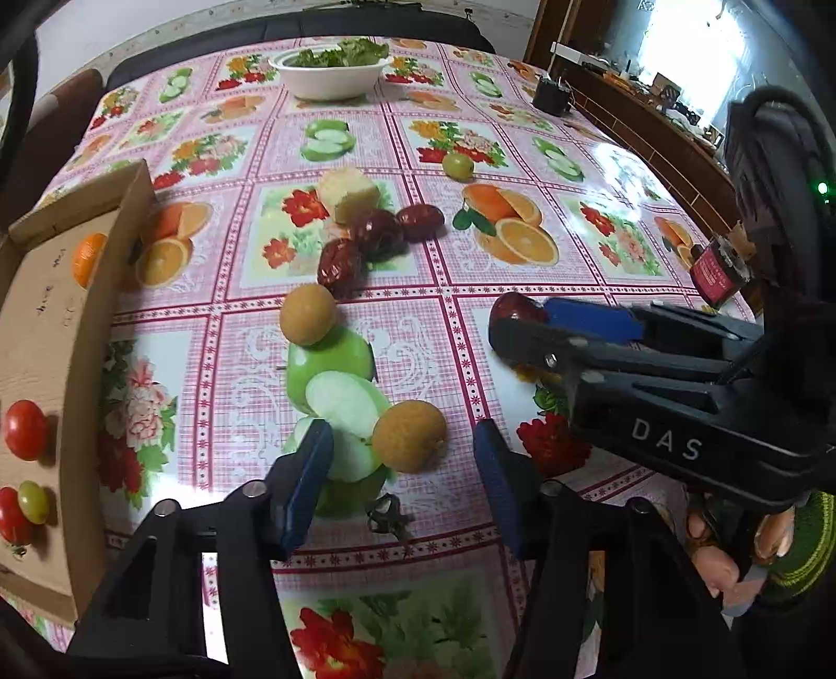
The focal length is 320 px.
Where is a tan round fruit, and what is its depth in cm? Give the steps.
Position in the image: (410, 432)
Edge pixels: (390, 468), (427, 402)
Apparent size = √((427 − 390)² + (468 − 402)²) = 76 px
Physical size ≈ 2.8 cm
Depth = focal length × physical size ÷ apparent size = 320 × 2.8 ÷ 76 = 11.8 cm
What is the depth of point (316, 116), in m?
0.264
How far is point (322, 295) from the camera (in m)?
0.136
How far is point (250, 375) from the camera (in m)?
0.135
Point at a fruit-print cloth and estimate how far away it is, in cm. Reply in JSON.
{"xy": [573, 218], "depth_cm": 23.2}
